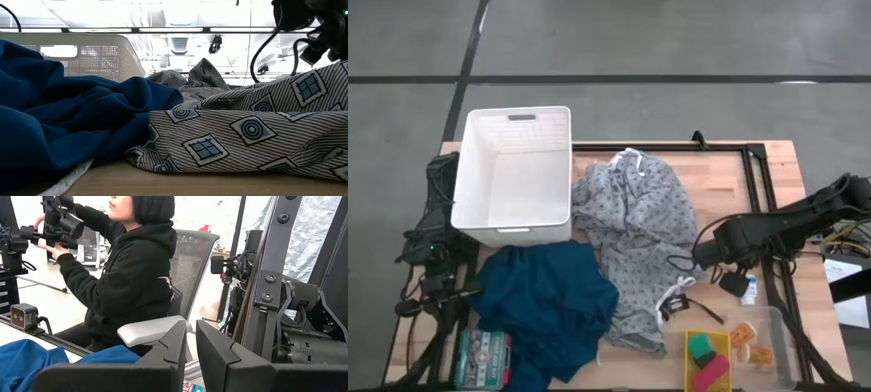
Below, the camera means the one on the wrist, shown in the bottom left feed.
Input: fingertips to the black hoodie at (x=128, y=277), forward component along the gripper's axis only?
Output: 325 mm
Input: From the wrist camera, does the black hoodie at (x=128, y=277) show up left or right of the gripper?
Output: left
